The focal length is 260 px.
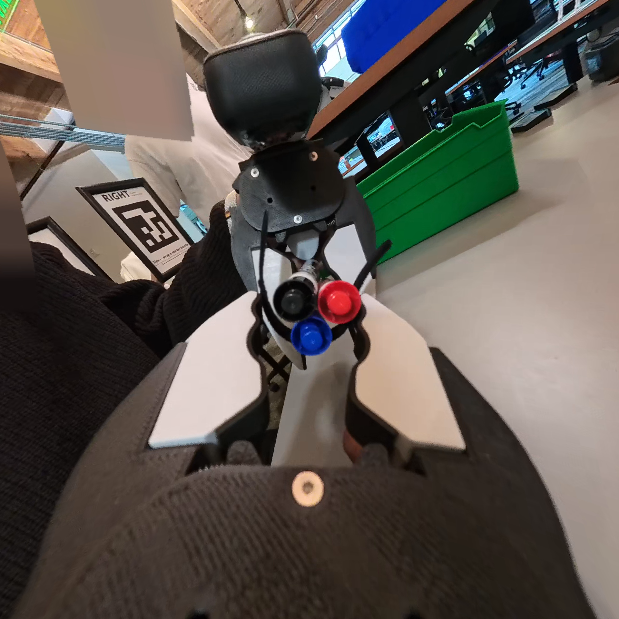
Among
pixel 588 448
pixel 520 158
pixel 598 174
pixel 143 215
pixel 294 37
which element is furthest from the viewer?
pixel 143 215

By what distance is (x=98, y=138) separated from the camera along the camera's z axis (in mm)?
3344

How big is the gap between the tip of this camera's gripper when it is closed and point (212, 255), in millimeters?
187

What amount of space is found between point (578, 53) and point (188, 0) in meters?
4.325

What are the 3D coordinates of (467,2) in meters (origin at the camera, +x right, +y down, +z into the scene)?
(0.305, -0.592, 0.502)

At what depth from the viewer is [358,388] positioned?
3.02 inches

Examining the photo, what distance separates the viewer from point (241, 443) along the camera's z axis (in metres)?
0.061

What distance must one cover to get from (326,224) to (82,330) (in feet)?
0.868

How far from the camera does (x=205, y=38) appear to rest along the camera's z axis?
3487mm

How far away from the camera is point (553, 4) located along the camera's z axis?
102.48 inches

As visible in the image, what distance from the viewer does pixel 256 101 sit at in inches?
3.85

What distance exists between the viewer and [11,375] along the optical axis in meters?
0.206

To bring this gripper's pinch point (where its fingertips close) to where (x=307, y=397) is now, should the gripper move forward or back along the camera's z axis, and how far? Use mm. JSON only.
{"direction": "forward", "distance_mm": 115}

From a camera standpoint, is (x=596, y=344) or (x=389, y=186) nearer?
(x=596, y=344)

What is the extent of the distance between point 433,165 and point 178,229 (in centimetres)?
88.3

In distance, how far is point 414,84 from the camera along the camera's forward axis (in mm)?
595

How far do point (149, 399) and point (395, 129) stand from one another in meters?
0.821

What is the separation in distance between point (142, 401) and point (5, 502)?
208 mm

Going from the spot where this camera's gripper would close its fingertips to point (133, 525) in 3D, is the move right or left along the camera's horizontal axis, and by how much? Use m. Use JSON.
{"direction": "left", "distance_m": 0.030}

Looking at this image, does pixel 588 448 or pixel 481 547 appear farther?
pixel 588 448

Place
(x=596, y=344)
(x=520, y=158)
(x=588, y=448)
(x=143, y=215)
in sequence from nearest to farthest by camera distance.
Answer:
(x=588, y=448), (x=596, y=344), (x=520, y=158), (x=143, y=215)

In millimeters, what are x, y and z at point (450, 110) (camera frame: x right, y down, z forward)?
(720, -1014, 1325)

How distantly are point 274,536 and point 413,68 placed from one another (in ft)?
2.685

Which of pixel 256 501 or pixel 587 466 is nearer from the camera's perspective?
pixel 256 501

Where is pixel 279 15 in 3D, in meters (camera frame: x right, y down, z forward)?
(-0.504, -4.964, 4.386)

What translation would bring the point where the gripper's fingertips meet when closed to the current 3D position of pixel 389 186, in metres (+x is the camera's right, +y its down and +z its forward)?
(0.105, -0.153, 0.193)

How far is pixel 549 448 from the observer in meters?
0.121
